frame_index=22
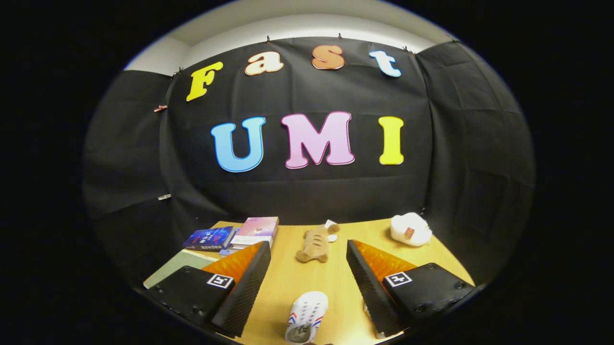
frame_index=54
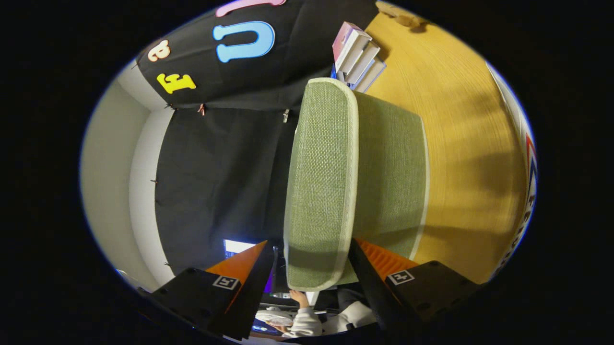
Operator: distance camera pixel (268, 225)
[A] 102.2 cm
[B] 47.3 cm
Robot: [A] 102.2 cm
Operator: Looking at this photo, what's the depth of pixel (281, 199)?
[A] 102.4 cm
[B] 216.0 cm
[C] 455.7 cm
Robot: [A] 102.4 cm
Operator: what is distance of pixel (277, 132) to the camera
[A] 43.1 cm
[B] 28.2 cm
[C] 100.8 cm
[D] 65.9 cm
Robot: [C] 100.8 cm
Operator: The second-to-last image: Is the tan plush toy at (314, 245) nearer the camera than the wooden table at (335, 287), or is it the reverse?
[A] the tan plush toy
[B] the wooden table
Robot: [B] the wooden table
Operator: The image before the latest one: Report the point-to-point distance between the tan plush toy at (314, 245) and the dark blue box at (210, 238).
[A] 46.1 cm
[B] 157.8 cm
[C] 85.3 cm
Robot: [A] 46.1 cm
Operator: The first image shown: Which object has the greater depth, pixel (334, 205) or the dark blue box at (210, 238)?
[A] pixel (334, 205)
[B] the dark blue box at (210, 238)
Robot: [A] pixel (334, 205)
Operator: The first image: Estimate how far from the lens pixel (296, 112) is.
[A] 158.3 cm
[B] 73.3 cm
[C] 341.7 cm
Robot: [B] 73.3 cm
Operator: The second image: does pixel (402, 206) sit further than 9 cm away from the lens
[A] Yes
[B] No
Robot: [A] Yes
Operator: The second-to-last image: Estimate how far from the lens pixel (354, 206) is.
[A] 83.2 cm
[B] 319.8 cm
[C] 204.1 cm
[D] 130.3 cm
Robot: [A] 83.2 cm
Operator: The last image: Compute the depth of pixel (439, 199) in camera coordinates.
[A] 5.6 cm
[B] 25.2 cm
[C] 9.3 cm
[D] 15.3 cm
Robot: [D] 15.3 cm
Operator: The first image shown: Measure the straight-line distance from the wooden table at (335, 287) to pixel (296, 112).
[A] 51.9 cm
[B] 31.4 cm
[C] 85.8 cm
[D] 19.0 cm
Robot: [C] 85.8 cm
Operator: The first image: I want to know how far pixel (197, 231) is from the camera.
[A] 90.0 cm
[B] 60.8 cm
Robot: [B] 60.8 cm
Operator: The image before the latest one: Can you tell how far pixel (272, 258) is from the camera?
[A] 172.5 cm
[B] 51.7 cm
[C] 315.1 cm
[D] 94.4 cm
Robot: [B] 51.7 cm
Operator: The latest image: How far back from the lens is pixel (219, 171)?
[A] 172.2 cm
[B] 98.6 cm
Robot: [B] 98.6 cm
